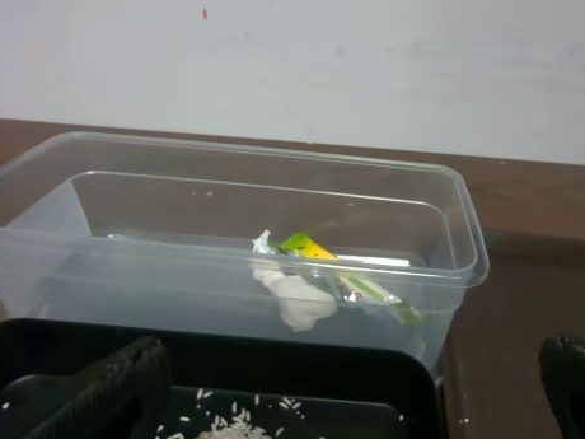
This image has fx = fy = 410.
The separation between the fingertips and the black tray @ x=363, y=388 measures 0.182 metres.
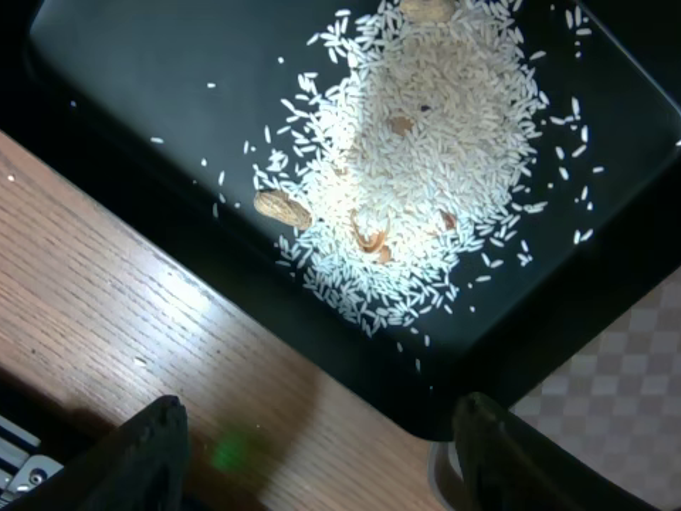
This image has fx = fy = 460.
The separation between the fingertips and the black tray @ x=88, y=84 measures 0.182 metres.
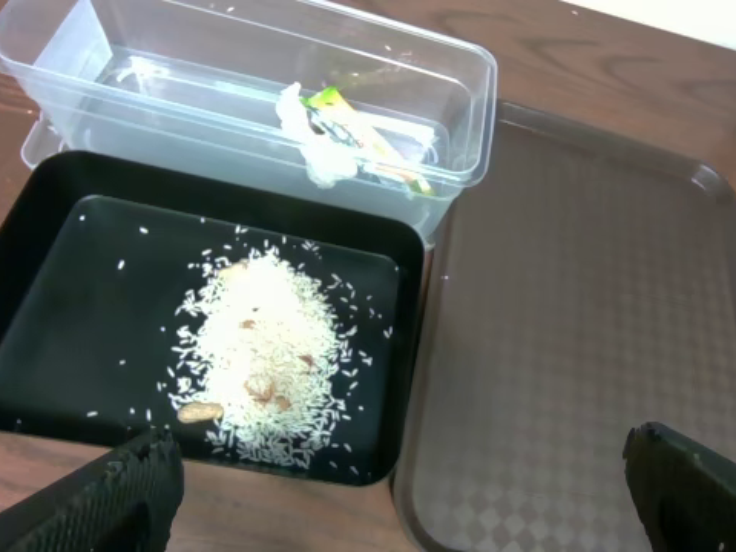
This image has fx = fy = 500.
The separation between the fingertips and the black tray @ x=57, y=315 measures 0.328 metres.
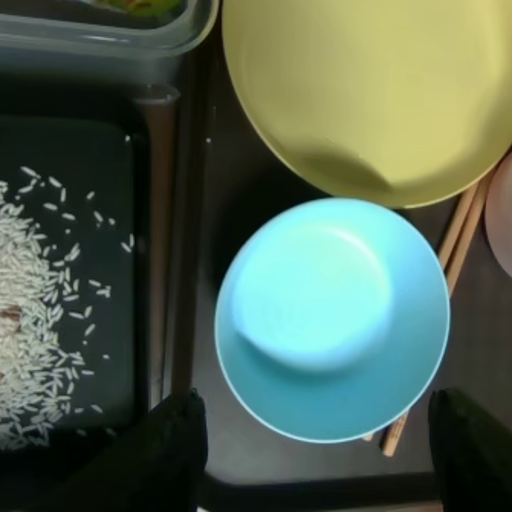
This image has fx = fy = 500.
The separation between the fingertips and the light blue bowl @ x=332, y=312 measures 0.192 metres.
